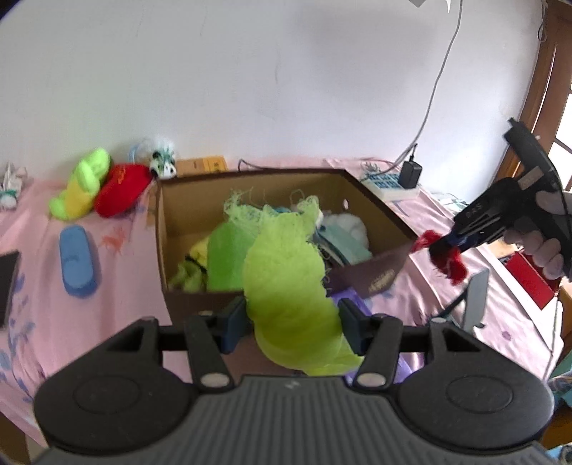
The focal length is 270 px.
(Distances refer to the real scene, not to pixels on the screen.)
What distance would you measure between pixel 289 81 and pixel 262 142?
0.567 ft

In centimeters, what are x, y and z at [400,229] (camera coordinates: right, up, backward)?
(15.0, 1.1, -35.8)

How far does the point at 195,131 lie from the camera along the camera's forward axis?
0.555 meters

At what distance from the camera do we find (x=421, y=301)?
38.7 centimetres

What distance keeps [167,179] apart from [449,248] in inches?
14.77

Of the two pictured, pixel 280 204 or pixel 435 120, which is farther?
pixel 435 120

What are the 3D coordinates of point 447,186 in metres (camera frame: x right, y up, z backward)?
(0.722, 0.241, -1.092)

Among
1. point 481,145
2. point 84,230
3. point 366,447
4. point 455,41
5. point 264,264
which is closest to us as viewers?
point 366,447

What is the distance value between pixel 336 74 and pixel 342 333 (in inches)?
25.89

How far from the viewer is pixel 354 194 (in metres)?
0.443

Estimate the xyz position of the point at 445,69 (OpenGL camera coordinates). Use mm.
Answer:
(518, 575, -666)

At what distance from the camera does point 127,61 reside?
379mm

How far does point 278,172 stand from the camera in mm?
412

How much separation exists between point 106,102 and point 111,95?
0.018m

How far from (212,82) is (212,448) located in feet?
2.028

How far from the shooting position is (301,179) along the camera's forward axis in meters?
0.438

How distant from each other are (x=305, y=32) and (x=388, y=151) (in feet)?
1.574

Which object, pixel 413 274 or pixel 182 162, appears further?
pixel 182 162

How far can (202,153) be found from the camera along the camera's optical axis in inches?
23.56

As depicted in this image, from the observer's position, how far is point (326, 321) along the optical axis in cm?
12.5

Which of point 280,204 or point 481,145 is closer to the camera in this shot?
point 280,204

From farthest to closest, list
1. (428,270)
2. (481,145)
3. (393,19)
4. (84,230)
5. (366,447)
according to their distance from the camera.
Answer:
(481,145) > (393,19) > (428,270) > (84,230) > (366,447)

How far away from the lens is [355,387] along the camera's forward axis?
0.190ft
